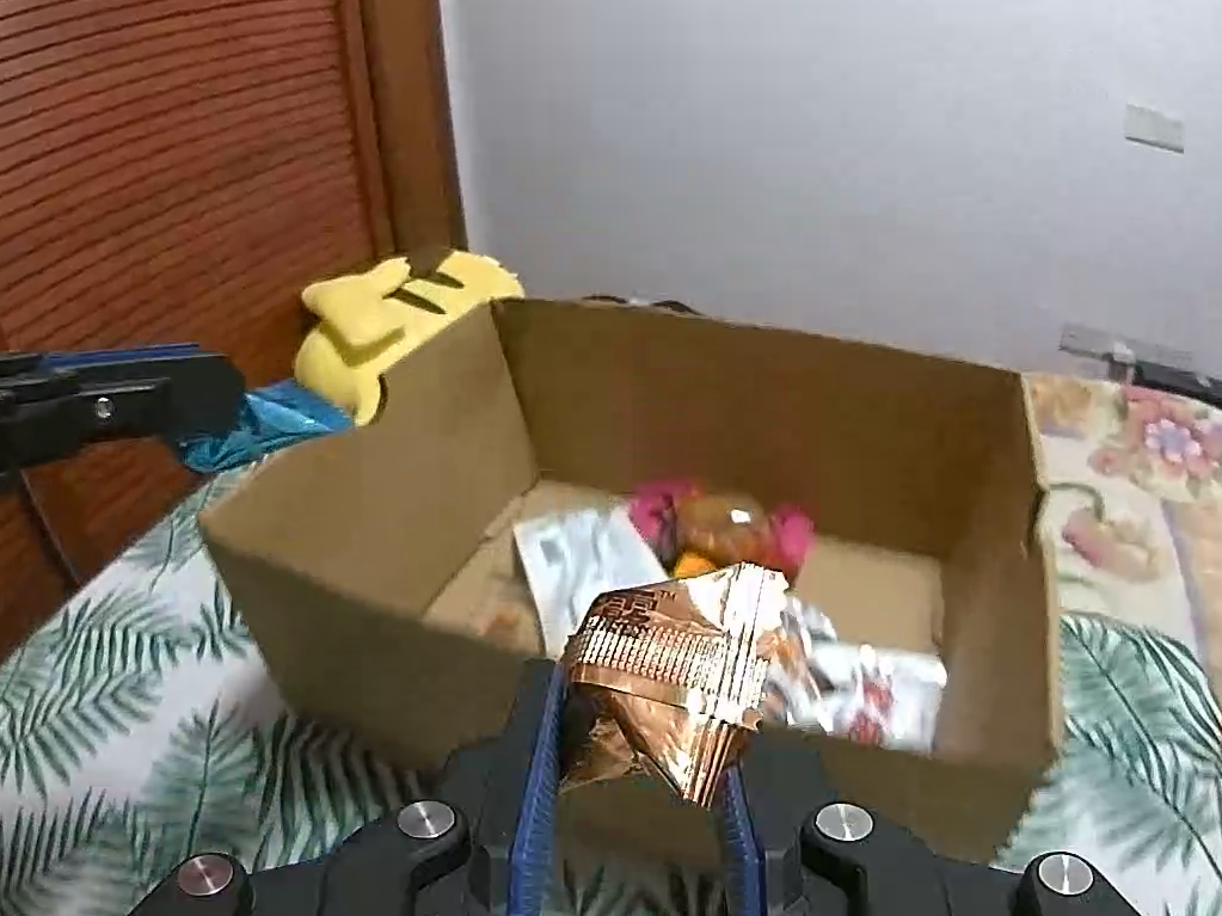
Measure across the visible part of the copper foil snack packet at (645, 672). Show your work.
True size ≈ 2.9 cm
Edges: (561, 661), (762, 689)
Size in the image = sqrt((762 - 561)^2 + (689 - 661)^2) = 203 px
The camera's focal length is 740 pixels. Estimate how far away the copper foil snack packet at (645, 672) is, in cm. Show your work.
Distance = focal length * true size / size in the image = 740 * 2.9 / 203 = 10.6 cm
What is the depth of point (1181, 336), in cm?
154.7
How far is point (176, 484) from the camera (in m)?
0.849
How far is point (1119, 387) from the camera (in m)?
1.020
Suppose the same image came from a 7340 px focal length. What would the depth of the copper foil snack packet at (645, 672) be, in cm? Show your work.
Distance = focal length * true size / size in the image = 7340 * 2.9 / 203 = 104.9 cm
